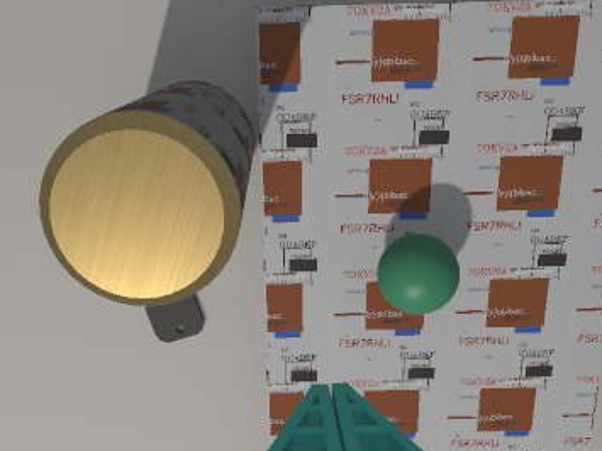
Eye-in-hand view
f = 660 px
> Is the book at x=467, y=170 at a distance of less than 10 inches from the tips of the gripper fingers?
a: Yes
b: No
a
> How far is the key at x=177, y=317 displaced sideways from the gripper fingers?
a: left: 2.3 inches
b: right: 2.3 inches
a
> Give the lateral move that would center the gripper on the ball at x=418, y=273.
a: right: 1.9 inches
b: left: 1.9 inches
a
